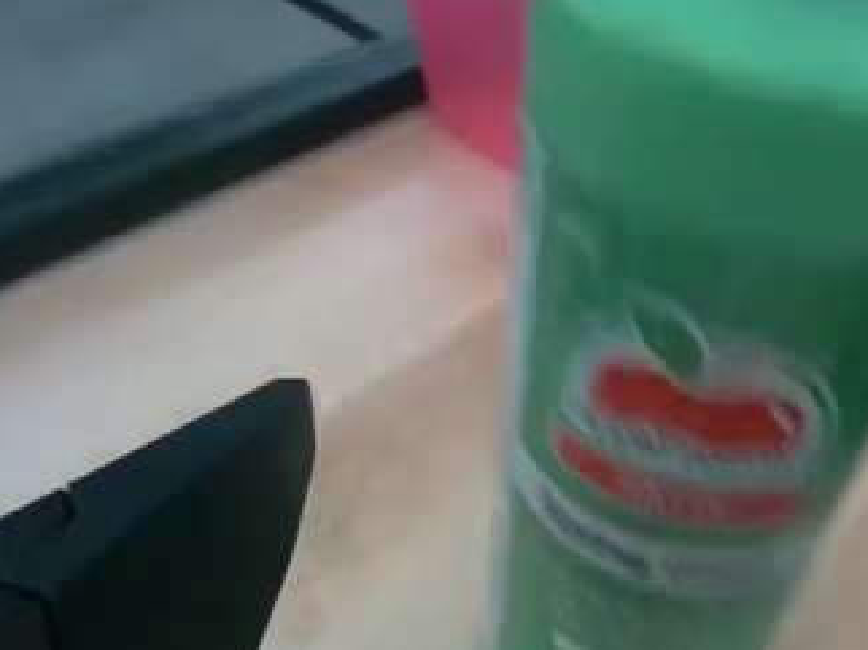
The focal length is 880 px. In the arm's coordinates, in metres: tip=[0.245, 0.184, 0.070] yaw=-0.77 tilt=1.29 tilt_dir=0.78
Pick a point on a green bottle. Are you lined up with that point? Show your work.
Green bottle: pixel (791, 47)
Spot straight below the gripper: (623, 407)
Error right in the picture ~ 0.008 m
Error up in the picture ~ -0.011 m, ignoring height (the point only appears above the landing spot because of the viewpoint)
Picture right, in the arm's axes = (cos(yaw), sin(yaw)) = (cos(-0.77), sin(-0.77)) = (0.718, -0.696)
Picture up, in the arm's axes = (-sin(yaw), cos(yaw)) = (0.696, 0.718)
Move = error right * picture right + error up * picture up = 0.008 * (0.718, -0.696) + (-0.011) * (0.696, 0.718) = (-0.002, -0.013) m
Target = tip + move = (0.245, 0.184) + (-0.002, -0.013) = (0.243, 0.171) m
Distance to move = sqrt((-0.002)**2 + (-0.013)**2) = 0.013 m
Lined up (within 0.02 m)? 0.013 < 0.02, so yes
